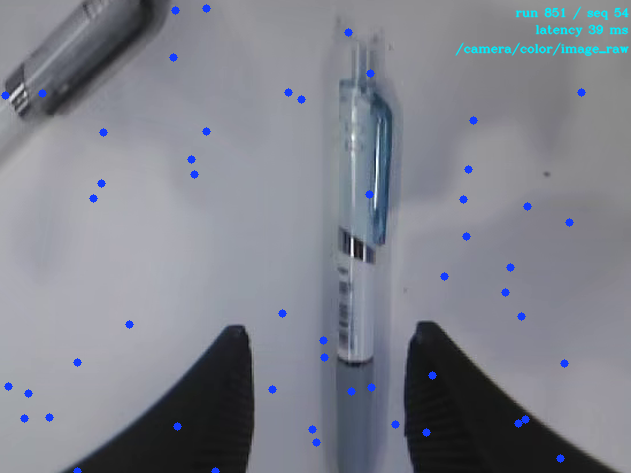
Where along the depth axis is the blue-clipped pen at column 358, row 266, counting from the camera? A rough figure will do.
17 centimetres
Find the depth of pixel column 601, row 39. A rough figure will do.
16 centimetres
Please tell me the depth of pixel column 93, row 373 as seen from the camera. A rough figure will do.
19 centimetres
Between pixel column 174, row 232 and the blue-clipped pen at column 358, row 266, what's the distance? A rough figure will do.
6 centimetres
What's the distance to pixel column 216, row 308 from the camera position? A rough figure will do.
18 centimetres
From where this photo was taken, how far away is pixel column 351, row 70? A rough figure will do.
17 centimetres
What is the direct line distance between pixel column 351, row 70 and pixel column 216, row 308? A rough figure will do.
9 centimetres
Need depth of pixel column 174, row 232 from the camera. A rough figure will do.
18 centimetres
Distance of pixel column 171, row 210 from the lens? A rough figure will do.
18 centimetres
